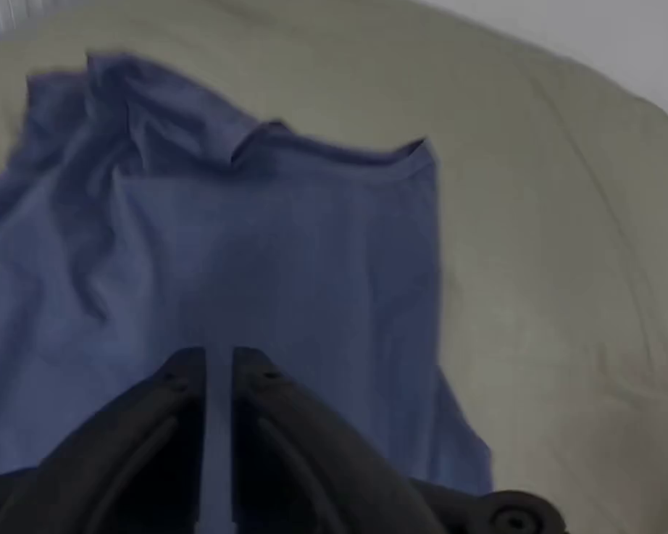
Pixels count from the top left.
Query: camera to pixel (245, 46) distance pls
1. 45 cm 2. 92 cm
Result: 1.
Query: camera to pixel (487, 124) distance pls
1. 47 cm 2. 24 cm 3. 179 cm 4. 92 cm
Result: 1.
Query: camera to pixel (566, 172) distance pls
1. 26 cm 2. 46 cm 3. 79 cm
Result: 2.
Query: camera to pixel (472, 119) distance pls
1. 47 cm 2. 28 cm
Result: 1.
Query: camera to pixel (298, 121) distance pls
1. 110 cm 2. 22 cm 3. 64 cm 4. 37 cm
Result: 4.
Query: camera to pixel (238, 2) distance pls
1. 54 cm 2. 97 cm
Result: 1.
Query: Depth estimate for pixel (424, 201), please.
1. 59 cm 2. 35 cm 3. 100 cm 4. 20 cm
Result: 2.
